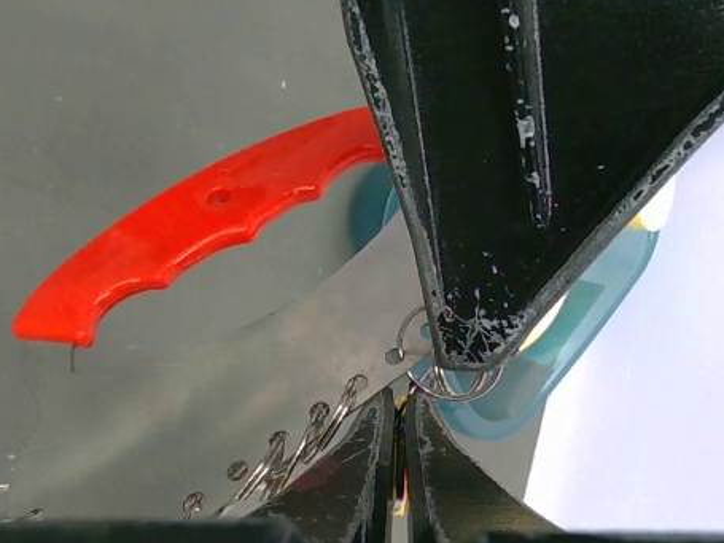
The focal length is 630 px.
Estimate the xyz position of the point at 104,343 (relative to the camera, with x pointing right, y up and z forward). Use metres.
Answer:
(-0.138, -0.039, 0.346)

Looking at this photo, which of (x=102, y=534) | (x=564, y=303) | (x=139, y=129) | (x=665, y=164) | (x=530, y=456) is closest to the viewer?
(x=102, y=534)

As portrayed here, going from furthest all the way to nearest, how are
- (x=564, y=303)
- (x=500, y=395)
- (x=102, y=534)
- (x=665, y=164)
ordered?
(x=564, y=303), (x=500, y=395), (x=665, y=164), (x=102, y=534)

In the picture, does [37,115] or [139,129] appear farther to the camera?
[139,129]

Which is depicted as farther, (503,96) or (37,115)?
(37,115)

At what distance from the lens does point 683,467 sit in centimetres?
58.5

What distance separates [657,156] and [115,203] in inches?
12.06

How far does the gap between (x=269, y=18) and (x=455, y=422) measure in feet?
0.957

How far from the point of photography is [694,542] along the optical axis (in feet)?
0.104

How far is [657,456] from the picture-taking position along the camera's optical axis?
605mm

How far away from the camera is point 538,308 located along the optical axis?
0.112m

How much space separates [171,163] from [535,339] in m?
0.337

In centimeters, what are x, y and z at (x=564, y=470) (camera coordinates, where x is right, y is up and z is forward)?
(22.7, -22.3, 66.9)

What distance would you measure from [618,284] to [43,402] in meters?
0.497

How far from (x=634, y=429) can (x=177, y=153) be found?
52.5cm

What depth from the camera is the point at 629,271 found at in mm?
606

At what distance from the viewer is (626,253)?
61.9 cm

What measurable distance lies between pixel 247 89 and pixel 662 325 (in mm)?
487

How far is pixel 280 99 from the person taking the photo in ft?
1.332

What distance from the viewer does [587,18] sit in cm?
9.1

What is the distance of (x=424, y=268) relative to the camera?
4.65 inches

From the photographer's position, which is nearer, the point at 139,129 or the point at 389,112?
the point at 389,112

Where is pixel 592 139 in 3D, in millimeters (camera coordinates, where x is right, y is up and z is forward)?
(36, 21, 97)
